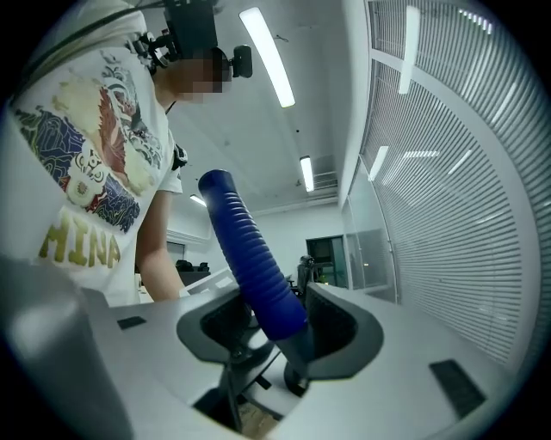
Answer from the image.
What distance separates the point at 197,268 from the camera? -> Roughly 390.5 centimetres from the viewpoint.
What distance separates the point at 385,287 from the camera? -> Roughly 127.0 centimetres from the viewpoint.
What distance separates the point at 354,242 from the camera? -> Roughly 281.3 centimetres from the viewpoint.
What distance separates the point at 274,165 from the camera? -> Roughly 355.3 centimetres from the viewpoint.
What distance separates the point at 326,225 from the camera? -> Roughly 421.8 centimetres from the viewpoint.
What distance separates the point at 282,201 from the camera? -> Roughly 474.0 centimetres from the viewpoint.
